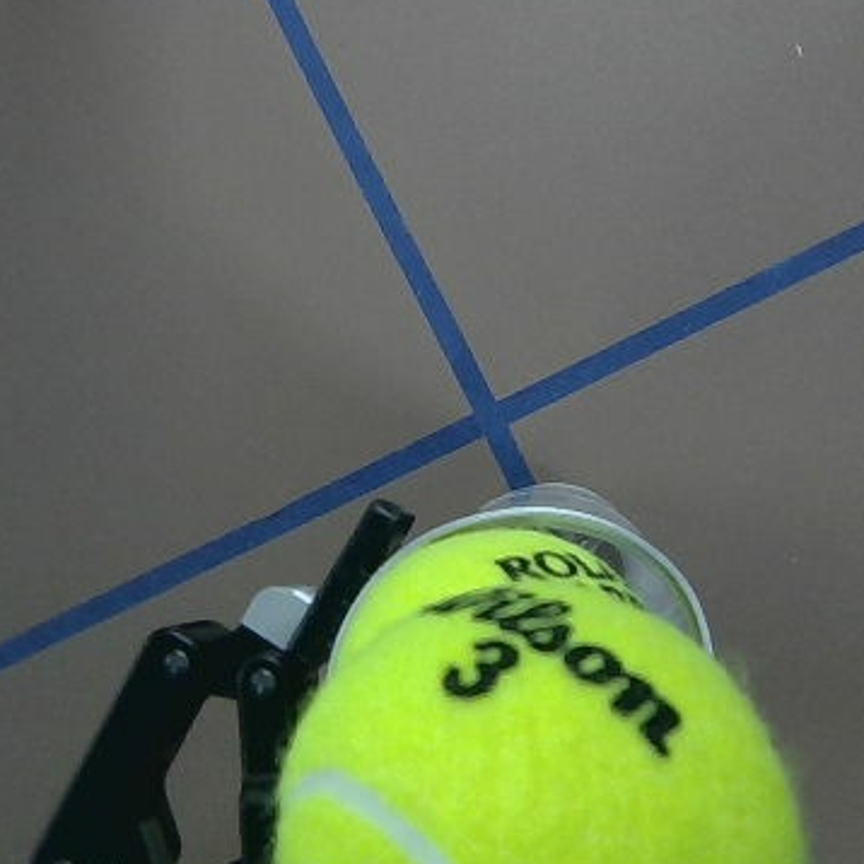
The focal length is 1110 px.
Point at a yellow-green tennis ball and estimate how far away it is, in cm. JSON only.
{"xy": [520, 742], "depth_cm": 11.5}
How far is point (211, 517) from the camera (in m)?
0.45
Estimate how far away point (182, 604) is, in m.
0.44
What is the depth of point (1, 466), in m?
0.46
